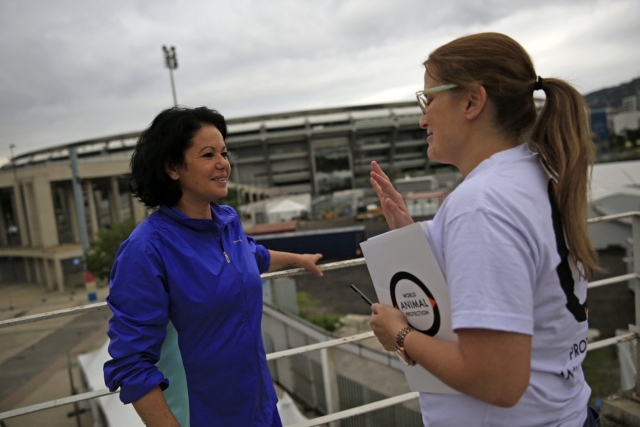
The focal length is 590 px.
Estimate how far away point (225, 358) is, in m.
1.16
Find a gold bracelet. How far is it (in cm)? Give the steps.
Location: (402, 345)
Edges: (402, 328), (405, 363)
Apparent size = sqrt((405 - 402)^2 + (363 - 328)^2) = 35 px
Physical size ≈ 5.5 cm
Depth = focal length * physical size / apparent size = 590 * 5.5 / 35 = 92.7 cm
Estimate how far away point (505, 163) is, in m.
0.86
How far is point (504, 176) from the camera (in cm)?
82.7
